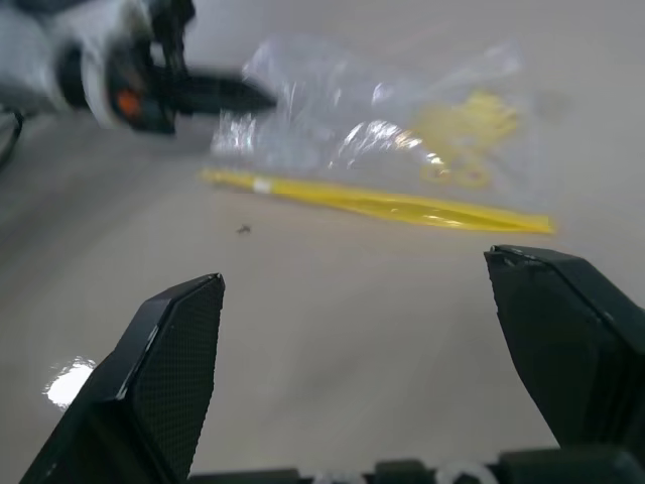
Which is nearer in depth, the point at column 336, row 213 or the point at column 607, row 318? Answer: The point at column 607, row 318.
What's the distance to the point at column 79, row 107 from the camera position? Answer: Around 309 millimeters.
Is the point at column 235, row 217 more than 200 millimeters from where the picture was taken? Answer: Yes.
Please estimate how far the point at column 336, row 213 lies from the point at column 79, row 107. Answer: Around 222 millimeters.
